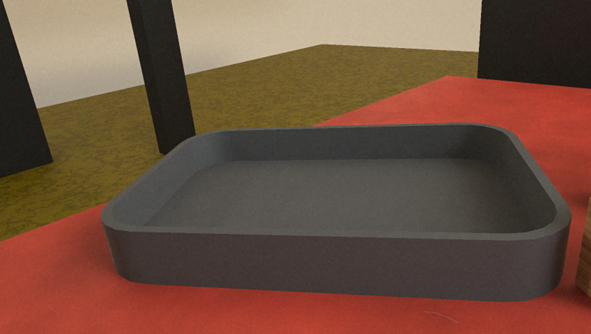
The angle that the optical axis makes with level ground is 22°.
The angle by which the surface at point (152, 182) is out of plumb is 0°.
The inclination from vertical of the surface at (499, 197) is 90°.
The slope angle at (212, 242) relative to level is 90°.
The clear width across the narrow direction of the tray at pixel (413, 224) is 0.159 meters.
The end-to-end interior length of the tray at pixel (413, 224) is 0.240 meters.
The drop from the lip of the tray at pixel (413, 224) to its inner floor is 0.028 meters.
